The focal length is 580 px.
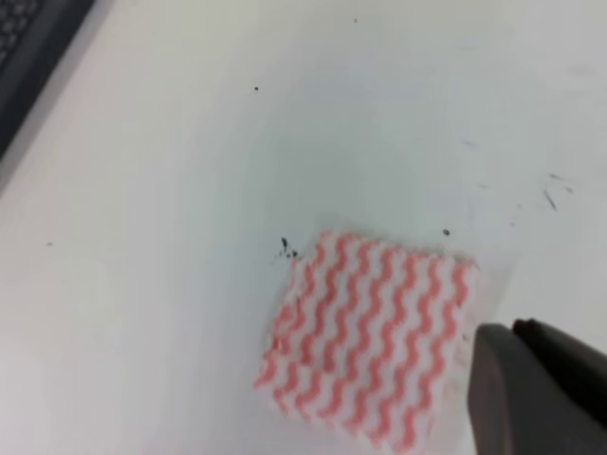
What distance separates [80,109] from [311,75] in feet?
0.61

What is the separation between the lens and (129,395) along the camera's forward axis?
0.37m

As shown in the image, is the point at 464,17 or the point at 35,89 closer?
the point at 464,17

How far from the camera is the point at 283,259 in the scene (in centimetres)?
36.8

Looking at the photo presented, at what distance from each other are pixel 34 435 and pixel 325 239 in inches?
8.98

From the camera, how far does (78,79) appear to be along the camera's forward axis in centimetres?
46.7

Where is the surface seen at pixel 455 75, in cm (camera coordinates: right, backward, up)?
(10.5, -37.5, 11.0)

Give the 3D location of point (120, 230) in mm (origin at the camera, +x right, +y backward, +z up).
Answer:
(-122, -410, 10)

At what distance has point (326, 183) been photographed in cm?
37.7

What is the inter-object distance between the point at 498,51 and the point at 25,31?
371 millimetres

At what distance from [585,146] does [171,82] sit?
0.946 ft

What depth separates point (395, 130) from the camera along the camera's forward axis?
375 mm

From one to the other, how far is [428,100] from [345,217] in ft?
0.31

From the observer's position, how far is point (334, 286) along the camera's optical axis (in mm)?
352

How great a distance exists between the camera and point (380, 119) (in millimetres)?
380

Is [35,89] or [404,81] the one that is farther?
[35,89]

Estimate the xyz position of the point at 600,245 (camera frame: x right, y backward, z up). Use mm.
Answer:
(169, -320, 0)

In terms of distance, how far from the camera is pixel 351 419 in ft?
1.07

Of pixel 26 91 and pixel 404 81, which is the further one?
pixel 26 91

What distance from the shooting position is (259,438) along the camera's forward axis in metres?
0.34
